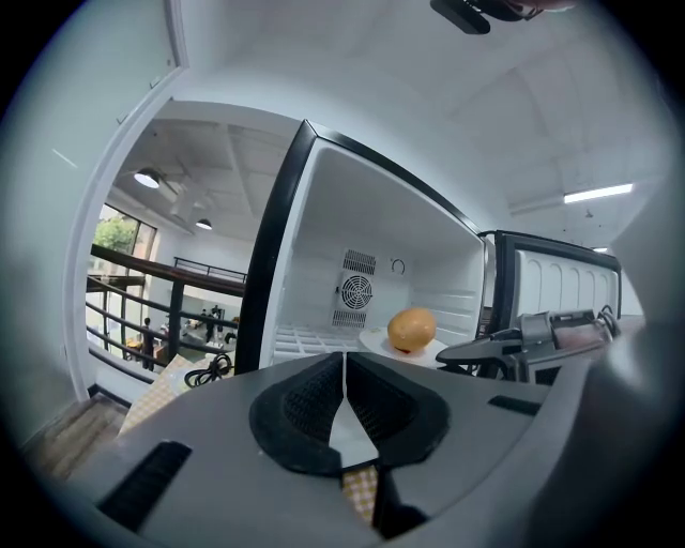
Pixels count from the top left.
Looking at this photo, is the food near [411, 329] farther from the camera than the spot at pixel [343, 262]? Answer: no
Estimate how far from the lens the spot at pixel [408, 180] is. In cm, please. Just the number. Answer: 19.7
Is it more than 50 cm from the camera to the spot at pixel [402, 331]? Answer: no
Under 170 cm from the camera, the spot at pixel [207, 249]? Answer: no
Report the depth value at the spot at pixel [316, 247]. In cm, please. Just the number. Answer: 35.4
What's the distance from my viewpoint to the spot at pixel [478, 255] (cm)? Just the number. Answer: 29.0
